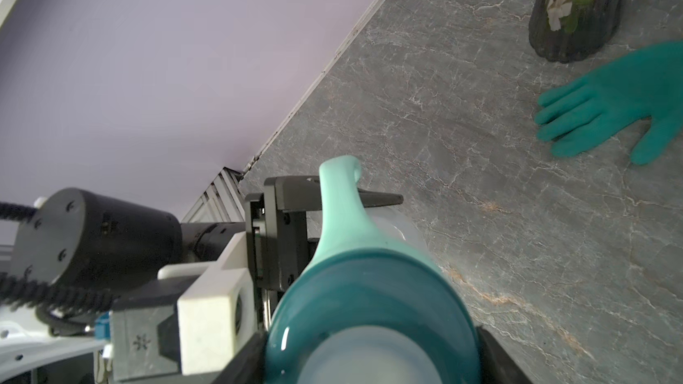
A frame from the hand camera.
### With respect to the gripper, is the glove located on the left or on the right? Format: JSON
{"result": "right"}

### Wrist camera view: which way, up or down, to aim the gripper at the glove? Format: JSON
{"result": "up"}

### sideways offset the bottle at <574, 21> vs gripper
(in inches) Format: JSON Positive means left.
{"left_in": -9.5}

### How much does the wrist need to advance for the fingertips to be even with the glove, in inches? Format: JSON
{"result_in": 10.9}

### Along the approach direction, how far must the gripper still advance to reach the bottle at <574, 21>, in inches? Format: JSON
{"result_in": 12.4}

